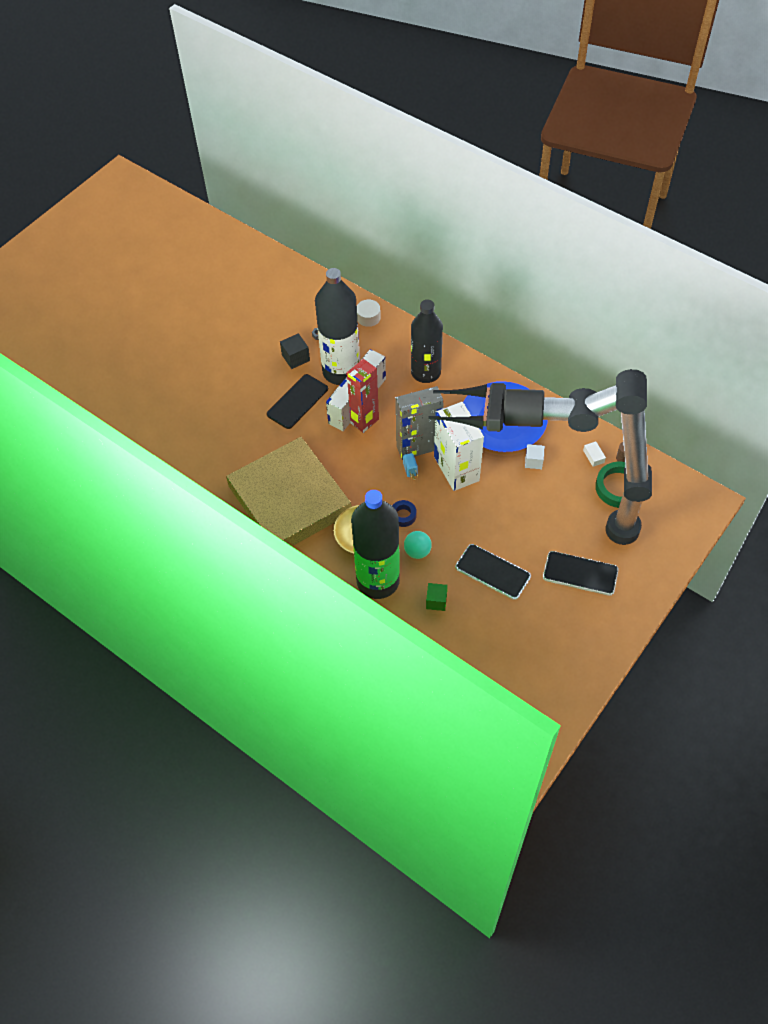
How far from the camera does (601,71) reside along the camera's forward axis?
3.76m

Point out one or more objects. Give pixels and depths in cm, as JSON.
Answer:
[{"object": "block", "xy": [436, 596], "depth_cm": 214.8}]

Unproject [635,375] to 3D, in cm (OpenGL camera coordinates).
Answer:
(43.0, 23.3, -186.6)

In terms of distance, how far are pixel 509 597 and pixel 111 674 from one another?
4.632 ft

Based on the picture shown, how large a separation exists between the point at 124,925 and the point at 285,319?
5.123 ft

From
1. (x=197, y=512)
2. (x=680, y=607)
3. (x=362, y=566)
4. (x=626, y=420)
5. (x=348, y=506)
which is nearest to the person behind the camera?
(x=197, y=512)

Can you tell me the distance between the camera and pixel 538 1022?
261.0 cm

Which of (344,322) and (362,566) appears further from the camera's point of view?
(344,322)

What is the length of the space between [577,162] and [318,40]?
1286 millimetres

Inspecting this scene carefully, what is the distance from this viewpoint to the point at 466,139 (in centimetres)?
427.4

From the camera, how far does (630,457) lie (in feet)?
6.60

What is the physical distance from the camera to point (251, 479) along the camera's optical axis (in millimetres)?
2299

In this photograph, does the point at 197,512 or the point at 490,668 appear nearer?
the point at 197,512

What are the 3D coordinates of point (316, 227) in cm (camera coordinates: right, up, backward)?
(-19.1, 80.4, -308.9)

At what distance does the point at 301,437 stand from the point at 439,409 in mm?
313

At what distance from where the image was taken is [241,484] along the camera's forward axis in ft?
7.52

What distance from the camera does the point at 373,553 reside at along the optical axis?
2035 mm

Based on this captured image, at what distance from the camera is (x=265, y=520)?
2.25 m
